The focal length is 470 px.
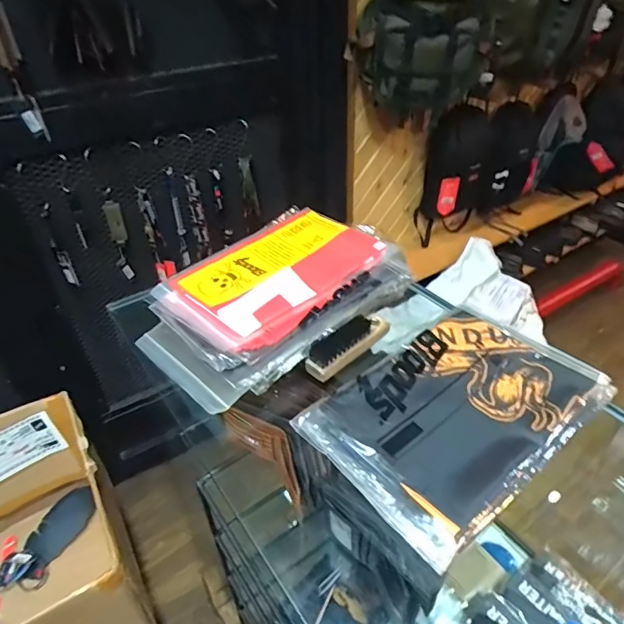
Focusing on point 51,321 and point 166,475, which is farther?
point 166,475

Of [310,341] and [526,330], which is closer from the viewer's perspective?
[310,341]

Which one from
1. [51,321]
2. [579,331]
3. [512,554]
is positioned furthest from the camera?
[579,331]

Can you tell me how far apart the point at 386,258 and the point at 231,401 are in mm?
302

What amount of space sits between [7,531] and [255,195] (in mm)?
1091

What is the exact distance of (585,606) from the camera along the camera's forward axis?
1.973 feet

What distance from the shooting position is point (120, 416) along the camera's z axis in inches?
63.02

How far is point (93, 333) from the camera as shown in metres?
1.315

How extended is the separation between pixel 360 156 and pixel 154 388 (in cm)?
101.1

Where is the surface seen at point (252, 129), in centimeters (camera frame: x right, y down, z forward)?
(-15.8, -48.8, 126.4)

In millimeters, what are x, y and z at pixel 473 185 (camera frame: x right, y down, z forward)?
(570, -445, 1667)

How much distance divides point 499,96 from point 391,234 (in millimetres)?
599

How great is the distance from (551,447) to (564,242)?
2058 millimetres

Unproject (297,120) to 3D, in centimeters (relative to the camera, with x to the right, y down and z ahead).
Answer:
(-4.1, -54.5, 134.5)

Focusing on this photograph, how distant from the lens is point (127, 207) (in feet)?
3.943

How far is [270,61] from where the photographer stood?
47.76 inches

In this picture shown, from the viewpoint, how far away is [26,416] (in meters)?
1.101

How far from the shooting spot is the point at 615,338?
2140 millimetres

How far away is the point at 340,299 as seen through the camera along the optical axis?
605 mm

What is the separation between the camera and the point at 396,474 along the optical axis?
0.436 metres

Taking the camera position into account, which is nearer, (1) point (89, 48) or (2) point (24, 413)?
(1) point (89, 48)

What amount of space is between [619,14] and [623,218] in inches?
42.91

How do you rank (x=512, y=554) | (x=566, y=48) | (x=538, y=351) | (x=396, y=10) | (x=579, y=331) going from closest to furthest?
1. (x=538, y=351)
2. (x=512, y=554)
3. (x=396, y=10)
4. (x=566, y=48)
5. (x=579, y=331)
